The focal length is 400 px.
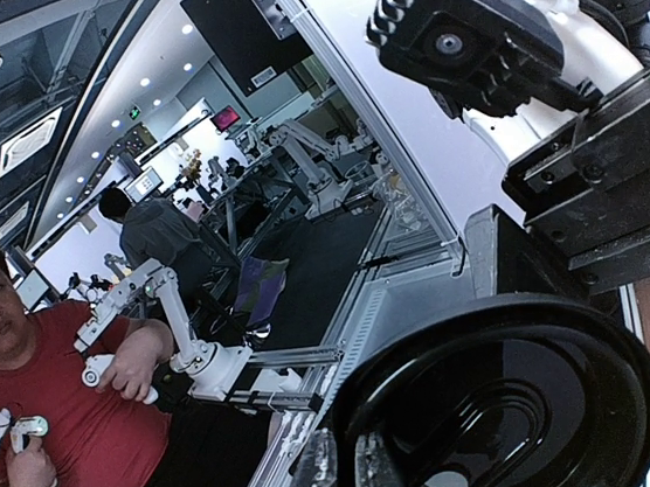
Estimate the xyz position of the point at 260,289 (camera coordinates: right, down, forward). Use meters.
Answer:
(-0.552, 0.388, 3.334)

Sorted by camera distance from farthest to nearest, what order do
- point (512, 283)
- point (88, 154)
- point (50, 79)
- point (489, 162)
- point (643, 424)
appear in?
1. point (88, 154)
2. point (50, 79)
3. point (489, 162)
4. point (512, 283)
5. point (643, 424)

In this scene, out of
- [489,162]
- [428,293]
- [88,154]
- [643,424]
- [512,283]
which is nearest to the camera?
[643,424]

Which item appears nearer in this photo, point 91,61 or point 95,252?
point 95,252

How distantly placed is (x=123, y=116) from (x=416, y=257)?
185.39 inches

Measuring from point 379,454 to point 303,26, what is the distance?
63.6 cm

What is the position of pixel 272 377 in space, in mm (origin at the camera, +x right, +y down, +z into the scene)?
(-108, 277, 783)

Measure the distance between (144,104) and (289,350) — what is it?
459.1 centimetres

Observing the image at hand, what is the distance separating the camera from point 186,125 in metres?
3.812

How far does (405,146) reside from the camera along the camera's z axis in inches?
26.01

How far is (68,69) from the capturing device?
3546 millimetres

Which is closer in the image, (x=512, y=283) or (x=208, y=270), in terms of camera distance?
(x=512, y=283)

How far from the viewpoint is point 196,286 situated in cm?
269.1

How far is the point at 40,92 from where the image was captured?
3.517 metres

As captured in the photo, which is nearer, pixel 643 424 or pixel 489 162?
pixel 643 424

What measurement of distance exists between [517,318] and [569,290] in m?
0.090

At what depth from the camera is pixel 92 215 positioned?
2.790 meters

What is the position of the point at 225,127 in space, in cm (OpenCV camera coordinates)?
(-106.4, -121.8, 399.1)

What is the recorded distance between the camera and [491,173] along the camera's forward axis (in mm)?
625

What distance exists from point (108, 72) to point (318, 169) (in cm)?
358.5

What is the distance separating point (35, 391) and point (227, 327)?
7.326ft

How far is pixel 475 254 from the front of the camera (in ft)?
0.468

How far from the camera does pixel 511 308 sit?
0.244ft
